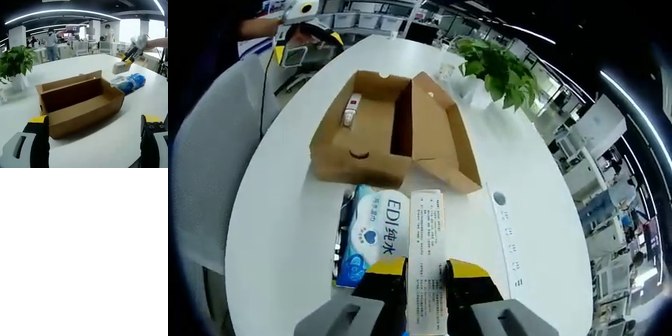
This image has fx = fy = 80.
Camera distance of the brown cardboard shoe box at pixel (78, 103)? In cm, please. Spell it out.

thirty-seven centimetres

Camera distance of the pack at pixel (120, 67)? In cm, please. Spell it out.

forty centimetres

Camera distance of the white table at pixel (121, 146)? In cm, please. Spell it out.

nineteen centimetres

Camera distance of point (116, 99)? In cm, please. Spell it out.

twenty-six centimetres

